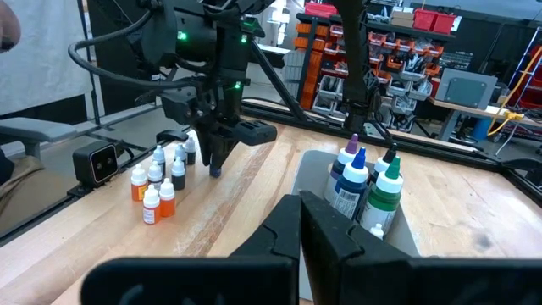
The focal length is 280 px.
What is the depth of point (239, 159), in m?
0.509
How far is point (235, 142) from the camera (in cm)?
36.7
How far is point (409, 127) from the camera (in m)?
2.138
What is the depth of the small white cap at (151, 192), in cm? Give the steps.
Physical span: about 2.7 cm
Opposite edges: (151, 185), (151, 207)
Span in pixels = 207 - 185 = 22 px
Depth = focal length * physical span / span in pixels = 280 * 2.7 / 22 = 34.4 cm
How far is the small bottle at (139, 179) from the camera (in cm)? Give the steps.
Physical span: about 4.8 cm
Opposite edges: (139, 164), (139, 201)
Span in pixels = 201 - 164 = 37 px
Depth = focal length * physical span / span in pixels = 280 * 4.8 / 37 = 36.3 cm
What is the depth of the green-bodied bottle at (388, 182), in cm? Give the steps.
Physical span: about 8.3 cm
Opposite edges: (375, 224), (397, 156)
Span in pixels = sqrt((397 - 375)^2 + (224 - 156)^2) = 71 px
Depth = focal length * physical span / span in pixels = 280 * 8.3 / 71 = 32.7 cm
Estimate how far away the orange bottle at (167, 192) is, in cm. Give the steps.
Physical span: about 4.7 cm
Opposite edges: (167, 178), (167, 216)
Span in pixels = 216 - 178 = 38 px
Depth = focal length * physical span / span in pixels = 280 * 4.7 / 38 = 34.6 cm
